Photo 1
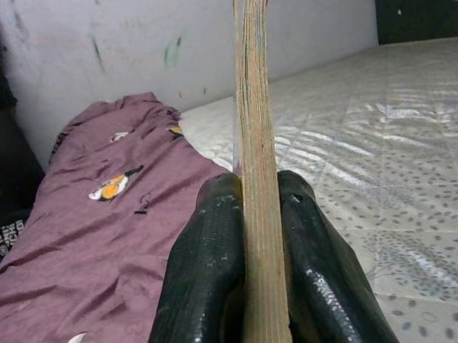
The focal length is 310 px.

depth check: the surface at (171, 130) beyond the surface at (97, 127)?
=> No.
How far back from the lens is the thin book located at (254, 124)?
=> Approx. 8.4 centimeters.
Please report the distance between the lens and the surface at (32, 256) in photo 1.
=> Approx. 50.2 centimeters.
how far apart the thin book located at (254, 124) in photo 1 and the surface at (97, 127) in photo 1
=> Approx. 117.4 centimeters.
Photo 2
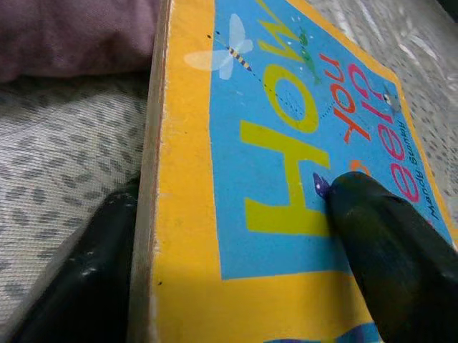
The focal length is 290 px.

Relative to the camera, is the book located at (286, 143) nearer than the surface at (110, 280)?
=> No.
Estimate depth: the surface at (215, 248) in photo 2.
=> Approx. 6.9 centimeters.
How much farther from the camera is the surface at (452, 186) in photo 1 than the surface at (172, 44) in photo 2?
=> 30.4 centimeters.
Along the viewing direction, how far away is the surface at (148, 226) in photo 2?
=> Approx. 6.3 centimeters.
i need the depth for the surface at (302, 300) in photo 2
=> Approx. 7.9 centimeters.
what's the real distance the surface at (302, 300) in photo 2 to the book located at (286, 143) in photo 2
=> Approx. 5.0 centimeters.
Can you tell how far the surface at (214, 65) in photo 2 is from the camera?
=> Approx. 9.4 centimeters.
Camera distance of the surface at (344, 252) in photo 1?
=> Approx. 6.3 centimeters.
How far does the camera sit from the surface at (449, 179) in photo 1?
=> Approx. 40.8 centimeters.
